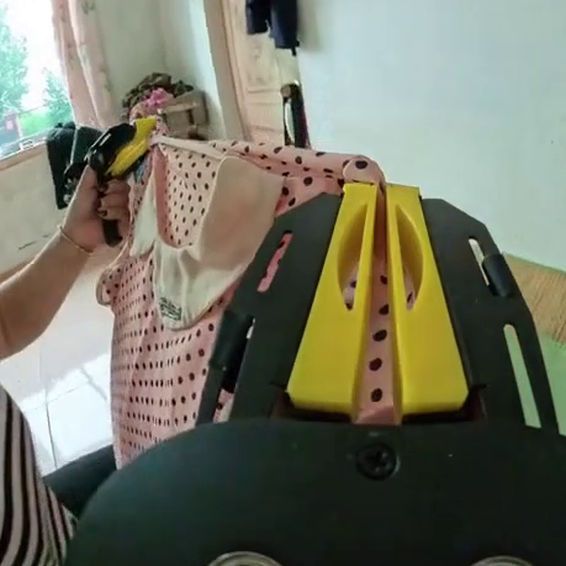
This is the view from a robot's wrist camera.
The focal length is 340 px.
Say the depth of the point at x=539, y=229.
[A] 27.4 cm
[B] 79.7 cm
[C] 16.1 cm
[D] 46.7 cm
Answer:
B
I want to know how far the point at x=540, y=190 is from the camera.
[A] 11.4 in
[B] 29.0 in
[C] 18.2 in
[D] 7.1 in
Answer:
B
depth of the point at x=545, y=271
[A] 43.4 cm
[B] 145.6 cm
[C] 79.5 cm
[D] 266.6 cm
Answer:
C
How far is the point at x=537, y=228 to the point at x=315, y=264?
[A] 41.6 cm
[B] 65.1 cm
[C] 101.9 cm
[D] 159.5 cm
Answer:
C
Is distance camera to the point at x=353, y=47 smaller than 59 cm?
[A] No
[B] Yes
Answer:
A
